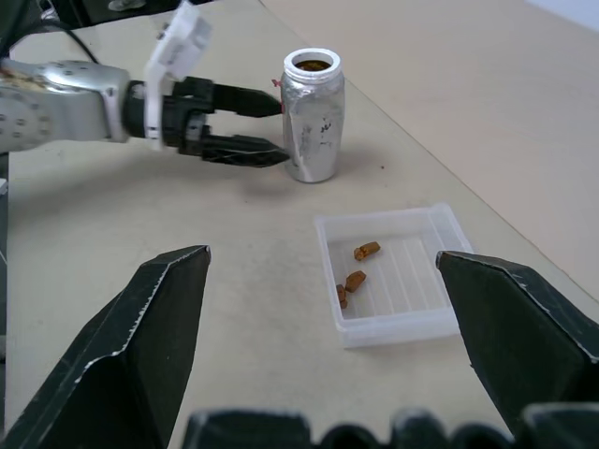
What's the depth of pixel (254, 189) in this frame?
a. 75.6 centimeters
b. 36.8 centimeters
b
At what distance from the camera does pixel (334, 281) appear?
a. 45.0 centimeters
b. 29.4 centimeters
b
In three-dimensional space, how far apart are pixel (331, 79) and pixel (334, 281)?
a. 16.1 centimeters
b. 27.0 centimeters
a
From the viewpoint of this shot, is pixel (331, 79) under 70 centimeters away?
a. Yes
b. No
a
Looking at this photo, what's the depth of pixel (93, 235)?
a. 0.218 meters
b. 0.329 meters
b
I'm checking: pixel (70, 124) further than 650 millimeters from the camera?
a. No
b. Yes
a
